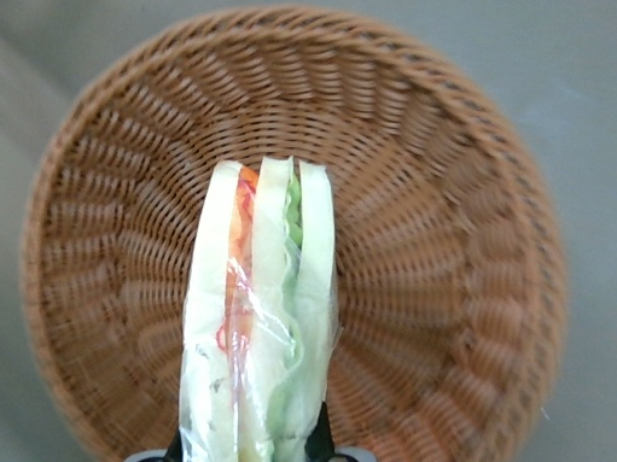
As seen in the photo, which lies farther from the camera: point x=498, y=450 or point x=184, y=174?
Point x=184, y=174
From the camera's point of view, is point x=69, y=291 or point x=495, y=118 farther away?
Point x=69, y=291
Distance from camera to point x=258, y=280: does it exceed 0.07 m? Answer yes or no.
Yes
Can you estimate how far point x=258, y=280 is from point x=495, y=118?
About 0.138 m
